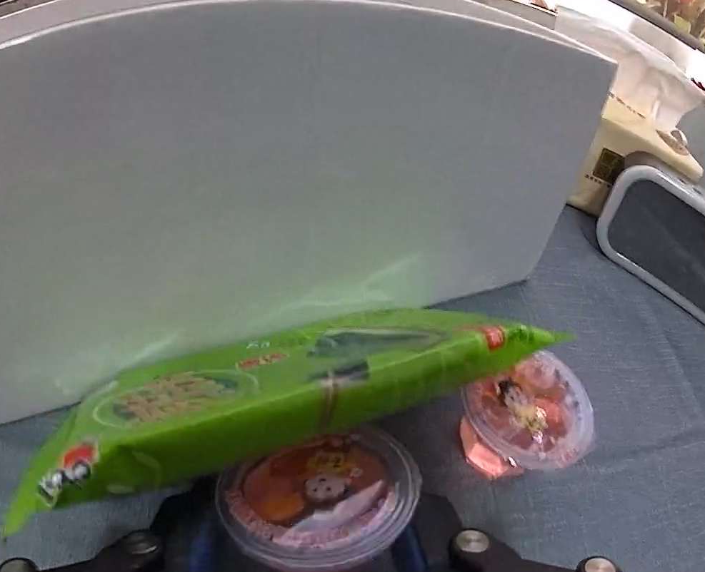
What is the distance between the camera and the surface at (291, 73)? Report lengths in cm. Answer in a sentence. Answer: In camera coordinates, the surface at (291, 73) has a depth of 9.3 cm.
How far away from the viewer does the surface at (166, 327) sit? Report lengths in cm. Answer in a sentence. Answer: The camera sees the surface at (166, 327) at a depth of 12.7 cm.
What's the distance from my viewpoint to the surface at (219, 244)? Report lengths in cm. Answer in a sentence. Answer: The distance from the camera to the surface at (219, 244) is 11.6 cm.
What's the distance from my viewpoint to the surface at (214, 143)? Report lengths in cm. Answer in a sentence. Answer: The surface at (214, 143) lies at roughly 9.6 cm from the camera.
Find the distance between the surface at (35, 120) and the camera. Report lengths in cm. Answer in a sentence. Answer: Along the camera's viewing axis, the surface at (35, 120) is 6.9 cm out.
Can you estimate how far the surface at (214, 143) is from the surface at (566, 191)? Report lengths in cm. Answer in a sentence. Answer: A straight line from the surface at (566, 191) to the surface at (214, 143) would be 14.9 cm long.
